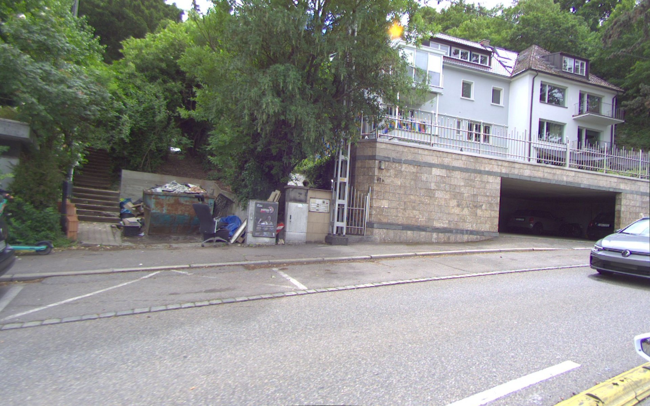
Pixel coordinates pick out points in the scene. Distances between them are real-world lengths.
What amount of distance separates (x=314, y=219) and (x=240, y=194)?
344 cm

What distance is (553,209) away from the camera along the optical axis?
2280 cm

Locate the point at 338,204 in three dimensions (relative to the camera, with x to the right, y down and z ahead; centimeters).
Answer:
(34, -3, 1031)

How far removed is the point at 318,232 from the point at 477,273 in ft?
15.1

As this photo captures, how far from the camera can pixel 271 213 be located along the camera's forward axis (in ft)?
30.0

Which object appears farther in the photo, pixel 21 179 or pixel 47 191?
pixel 47 191

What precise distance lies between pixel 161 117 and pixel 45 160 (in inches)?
247

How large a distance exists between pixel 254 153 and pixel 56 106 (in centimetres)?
496

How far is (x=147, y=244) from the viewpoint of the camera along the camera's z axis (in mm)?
8335

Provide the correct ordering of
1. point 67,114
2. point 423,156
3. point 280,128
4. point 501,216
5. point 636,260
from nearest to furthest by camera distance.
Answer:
point 636,260 → point 67,114 → point 280,128 → point 423,156 → point 501,216

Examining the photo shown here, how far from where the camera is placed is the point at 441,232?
11.9m

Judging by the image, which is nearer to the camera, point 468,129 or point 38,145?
point 38,145

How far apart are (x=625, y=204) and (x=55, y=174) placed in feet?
67.9

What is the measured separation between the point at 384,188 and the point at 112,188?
10.5 meters

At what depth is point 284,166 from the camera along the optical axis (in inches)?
406

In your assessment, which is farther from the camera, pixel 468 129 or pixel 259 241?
pixel 468 129

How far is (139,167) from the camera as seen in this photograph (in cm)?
1397

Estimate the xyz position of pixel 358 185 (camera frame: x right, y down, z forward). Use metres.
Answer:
(1.08, -0.66, 11.44)

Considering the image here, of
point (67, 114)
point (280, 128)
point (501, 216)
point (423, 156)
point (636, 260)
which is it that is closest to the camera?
point (636, 260)

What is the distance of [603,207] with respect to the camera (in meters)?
20.3

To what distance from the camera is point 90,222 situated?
10163mm

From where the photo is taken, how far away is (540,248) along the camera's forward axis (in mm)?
11095

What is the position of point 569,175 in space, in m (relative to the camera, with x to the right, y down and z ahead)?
(10.02, -1.20, 13.78)
